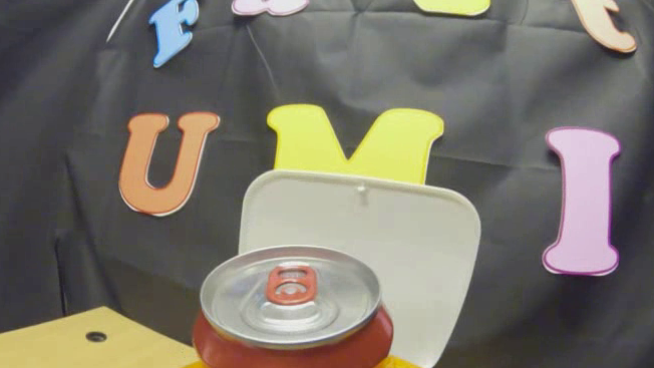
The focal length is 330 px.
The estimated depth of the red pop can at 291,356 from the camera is 2.9in.
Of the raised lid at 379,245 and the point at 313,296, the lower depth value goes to the point at 313,296.
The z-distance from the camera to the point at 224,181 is 27.1in.
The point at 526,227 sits 19.0in from the camera.
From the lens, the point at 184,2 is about 33.8in away.
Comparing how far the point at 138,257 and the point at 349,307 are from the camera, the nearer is the point at 349,307.
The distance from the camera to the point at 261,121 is 27.0in.
